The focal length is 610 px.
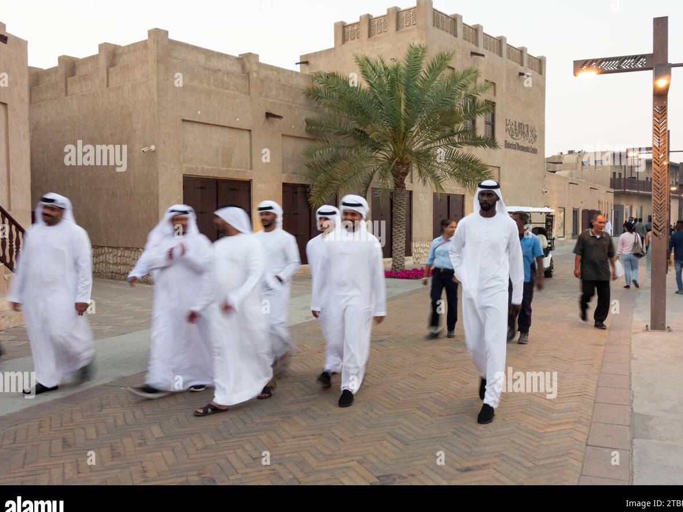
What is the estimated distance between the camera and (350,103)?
16597 mm

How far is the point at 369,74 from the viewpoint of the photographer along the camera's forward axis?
1682 centimetres

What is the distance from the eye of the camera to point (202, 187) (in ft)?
50.4

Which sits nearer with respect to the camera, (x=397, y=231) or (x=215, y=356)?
(x=215, y=356)

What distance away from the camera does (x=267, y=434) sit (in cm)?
462

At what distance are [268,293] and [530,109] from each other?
25.7m

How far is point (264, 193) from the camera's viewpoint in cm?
1668

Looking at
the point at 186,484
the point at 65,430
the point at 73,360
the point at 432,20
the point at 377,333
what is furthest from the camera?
the point at 432,20

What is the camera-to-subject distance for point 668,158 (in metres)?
9.56

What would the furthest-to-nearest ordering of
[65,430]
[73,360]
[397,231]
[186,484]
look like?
[397,231] → [73,360] → [65,430] → [186,484]

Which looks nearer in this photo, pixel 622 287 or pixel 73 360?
pixel 73 360

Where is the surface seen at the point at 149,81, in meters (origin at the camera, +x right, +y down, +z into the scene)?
(-4.47, -4.09, 14.33)

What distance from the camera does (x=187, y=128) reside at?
1499cm

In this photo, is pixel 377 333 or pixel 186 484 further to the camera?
pixel 377 333

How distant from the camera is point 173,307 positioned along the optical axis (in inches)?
225

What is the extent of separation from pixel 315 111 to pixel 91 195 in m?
6.73

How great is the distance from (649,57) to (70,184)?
14.4m

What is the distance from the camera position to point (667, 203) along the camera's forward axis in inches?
337

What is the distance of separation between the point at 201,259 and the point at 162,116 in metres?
9.54

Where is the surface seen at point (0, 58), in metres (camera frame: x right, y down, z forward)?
(-6.30, -3.66, 11.41)

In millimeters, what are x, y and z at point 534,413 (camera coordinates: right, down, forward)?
(1620, 1324, 5059)

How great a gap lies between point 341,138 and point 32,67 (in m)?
9.09

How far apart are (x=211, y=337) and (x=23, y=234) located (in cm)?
685
